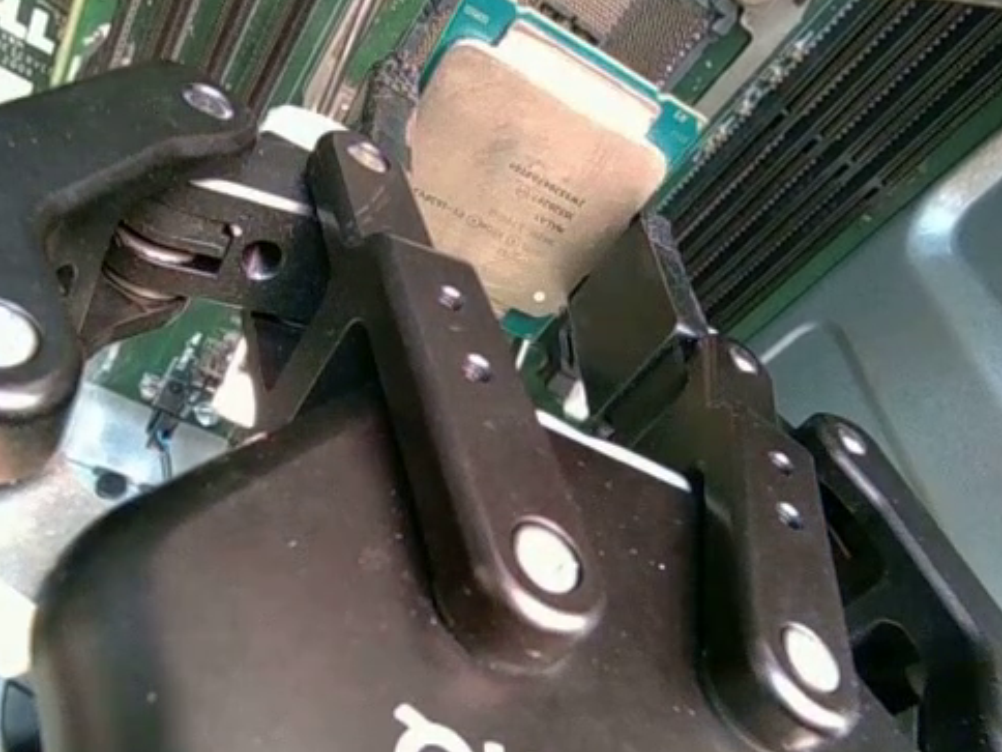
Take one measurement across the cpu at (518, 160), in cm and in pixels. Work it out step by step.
Real size: about 3.7 cm
Edge pixels: (423, 101), (623, 226)
Size in the image = sqrt((623 - 423)^2 + (226 - 101)^2) = 236 px
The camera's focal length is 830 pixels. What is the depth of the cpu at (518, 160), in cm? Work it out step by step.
Depth = focal length * real size / size in the image = 830 * 3.7 / 236 = 13.0 cm
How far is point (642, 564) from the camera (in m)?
0.076
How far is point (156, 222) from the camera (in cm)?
9.6
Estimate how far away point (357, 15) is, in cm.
16.0
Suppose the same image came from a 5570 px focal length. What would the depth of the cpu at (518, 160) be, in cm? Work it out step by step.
Depth = focal length * real size / size in the image = 5570 * 3.7 / 236 = 87.3 cm
